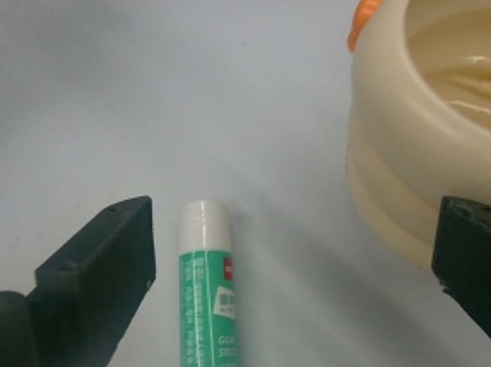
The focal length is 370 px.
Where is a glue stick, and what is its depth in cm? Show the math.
Pixel: (207, 297)
Edge pixels: (180, 299), (235, 299)
Size in pixels = 235 − 180 = 55 px
True size ≈ 2.4 cm
Distance = focal length × true size / size in pixels = 370 × 2.4 / 55 = 16.1 cm
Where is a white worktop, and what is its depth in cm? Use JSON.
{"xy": [70, 101], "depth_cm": 25.9}
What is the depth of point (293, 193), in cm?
20.1
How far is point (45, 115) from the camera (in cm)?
25.9
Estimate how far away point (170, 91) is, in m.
0.245
